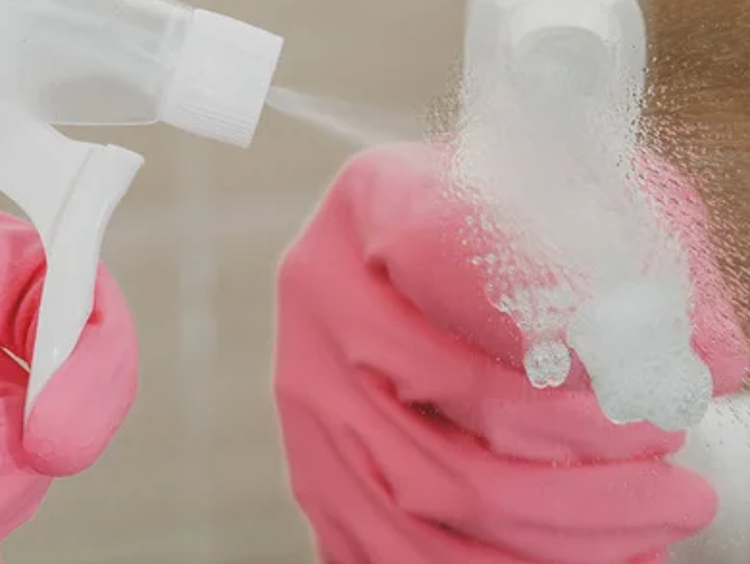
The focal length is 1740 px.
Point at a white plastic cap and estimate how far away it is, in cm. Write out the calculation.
Position in the image: (220, 79)
Endpoints: (200, 135), (239, 22)
Size in pixels = √((239 − 200)² + (135 − 22)²) = 120 px
Physical size ≈ 2.1 cm
Depth = focal length × physical size / size in pixels = 1740 × 2.1 / 120 = 30.4 cm
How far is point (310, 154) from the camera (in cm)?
42.0
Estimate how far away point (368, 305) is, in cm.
35.3
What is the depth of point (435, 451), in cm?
34.0
